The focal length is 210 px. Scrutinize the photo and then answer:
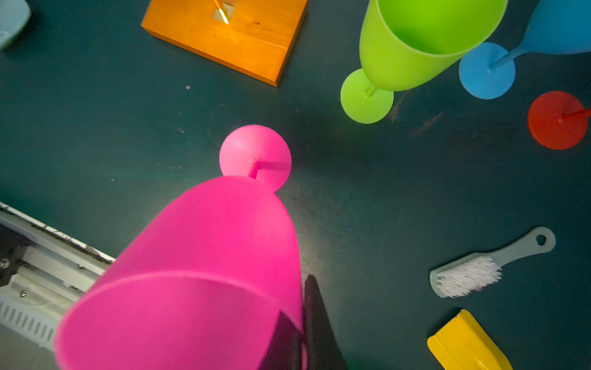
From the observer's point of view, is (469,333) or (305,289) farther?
(469,333)

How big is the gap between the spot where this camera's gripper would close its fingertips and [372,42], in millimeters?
164

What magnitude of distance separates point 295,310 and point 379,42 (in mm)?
162

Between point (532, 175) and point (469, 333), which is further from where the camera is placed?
point (532, 175)

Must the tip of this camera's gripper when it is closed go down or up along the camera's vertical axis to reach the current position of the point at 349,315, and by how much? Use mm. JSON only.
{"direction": "down", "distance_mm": 136}

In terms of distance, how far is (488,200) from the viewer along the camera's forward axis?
0.925 feet

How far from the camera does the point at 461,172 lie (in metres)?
0.29

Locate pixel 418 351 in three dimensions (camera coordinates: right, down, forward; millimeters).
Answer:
(160, 225, 274)

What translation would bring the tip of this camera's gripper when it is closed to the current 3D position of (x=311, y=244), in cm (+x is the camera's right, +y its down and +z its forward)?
(2.0, 4.7, 19.7)

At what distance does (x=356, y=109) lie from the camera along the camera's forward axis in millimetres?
296

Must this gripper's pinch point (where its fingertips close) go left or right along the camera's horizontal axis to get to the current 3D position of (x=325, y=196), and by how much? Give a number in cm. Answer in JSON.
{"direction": "right", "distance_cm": 4.1}

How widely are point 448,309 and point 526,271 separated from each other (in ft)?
0.37

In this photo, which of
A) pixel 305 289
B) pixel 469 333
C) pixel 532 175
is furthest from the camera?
pixel 532 175

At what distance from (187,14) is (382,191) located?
1.200ft

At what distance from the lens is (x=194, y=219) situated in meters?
0.07

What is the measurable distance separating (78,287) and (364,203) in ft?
1.43

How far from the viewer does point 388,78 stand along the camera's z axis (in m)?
0.17

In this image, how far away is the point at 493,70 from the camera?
0.931 feet

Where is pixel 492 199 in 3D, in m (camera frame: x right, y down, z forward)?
(0.266, 0.038, 0.282)

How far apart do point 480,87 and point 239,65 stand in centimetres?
33.8

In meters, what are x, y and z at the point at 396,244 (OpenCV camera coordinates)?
(0.136, 0.096, 0.285)

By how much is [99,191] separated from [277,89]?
11.94 inches

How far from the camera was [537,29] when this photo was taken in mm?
197

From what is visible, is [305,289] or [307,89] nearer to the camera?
[305,289]

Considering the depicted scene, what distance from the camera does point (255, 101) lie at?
1.003 feet

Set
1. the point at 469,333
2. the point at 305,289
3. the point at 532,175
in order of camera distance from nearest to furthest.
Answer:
the point at 305,289
the point at 469,333
the point at 532,175

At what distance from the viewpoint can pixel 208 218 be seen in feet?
0.24
